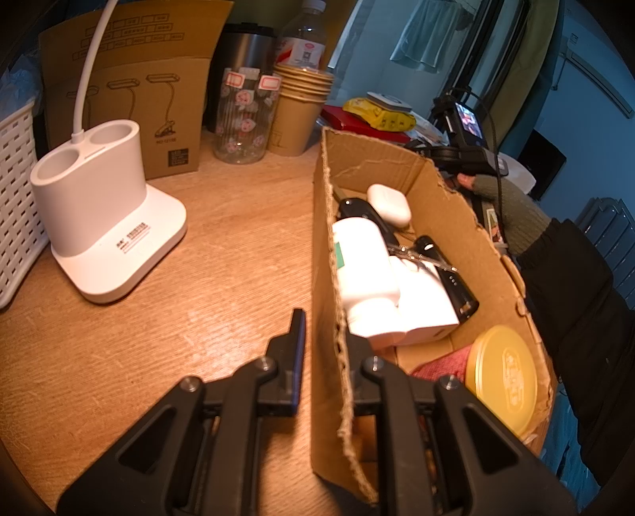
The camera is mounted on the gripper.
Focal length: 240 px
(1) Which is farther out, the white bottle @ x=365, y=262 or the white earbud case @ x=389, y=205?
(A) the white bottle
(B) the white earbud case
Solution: (B) the white earbud case
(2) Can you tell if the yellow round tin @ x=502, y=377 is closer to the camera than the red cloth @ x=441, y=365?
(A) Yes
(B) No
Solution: (A) Yes
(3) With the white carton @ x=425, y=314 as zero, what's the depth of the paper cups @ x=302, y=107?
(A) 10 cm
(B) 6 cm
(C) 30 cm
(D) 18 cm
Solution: (A) 10 cm
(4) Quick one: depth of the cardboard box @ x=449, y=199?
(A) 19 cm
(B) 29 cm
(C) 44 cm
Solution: (A) 19 cm
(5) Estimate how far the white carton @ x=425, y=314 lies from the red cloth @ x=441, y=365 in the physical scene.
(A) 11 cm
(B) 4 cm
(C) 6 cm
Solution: (B) 4 cm
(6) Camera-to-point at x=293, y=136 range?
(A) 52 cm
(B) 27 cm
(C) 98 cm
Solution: (B) 27 cm
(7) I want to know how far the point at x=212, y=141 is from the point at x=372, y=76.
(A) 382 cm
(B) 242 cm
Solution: (B) 242 cm
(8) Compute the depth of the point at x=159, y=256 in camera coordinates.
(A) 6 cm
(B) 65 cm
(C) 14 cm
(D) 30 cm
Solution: (C) 14 cm
